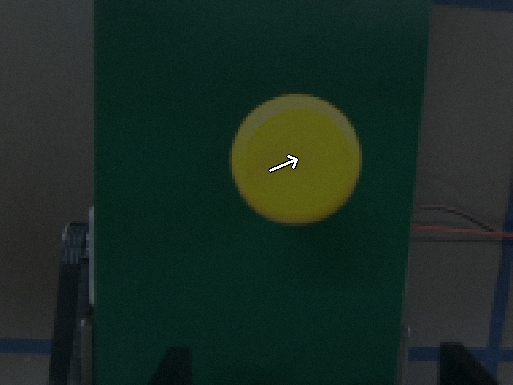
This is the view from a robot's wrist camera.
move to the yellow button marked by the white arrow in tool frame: Left: 0.6 centimetres; up: 7.6 centimetres; back: 0.2 centimetres
